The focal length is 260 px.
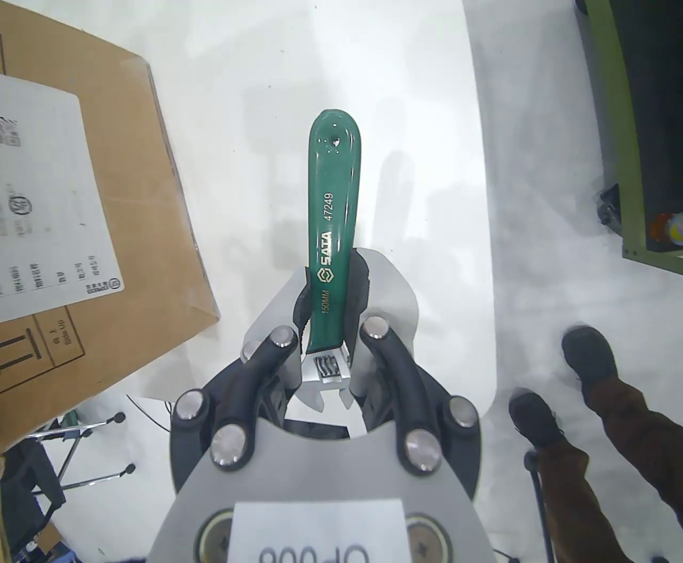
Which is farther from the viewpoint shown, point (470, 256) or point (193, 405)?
point (470, 256)

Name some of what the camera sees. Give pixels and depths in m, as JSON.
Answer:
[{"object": "white table", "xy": [427, 133], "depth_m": 0.151}]

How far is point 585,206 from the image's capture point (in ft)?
2.013

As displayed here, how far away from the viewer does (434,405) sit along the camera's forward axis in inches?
2.79

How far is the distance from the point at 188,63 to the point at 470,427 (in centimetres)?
28.0

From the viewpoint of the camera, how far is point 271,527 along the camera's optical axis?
0.142ft

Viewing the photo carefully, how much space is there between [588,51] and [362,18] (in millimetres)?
803

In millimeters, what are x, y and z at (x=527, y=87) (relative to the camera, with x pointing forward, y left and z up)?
(601, -481, 450)

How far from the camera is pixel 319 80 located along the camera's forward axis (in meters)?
0.163

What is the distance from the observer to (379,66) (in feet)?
0.494

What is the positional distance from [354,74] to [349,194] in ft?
0.331

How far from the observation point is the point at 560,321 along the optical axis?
67.8cm

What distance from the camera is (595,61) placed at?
53.5 cm

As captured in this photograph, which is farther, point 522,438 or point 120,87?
point 522,438

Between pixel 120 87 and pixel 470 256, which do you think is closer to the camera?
pixel 470 256

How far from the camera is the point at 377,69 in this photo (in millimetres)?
151

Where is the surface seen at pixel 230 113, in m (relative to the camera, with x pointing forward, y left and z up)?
(0.188, 0.078, 0.115)

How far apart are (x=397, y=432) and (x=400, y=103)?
0.168 m
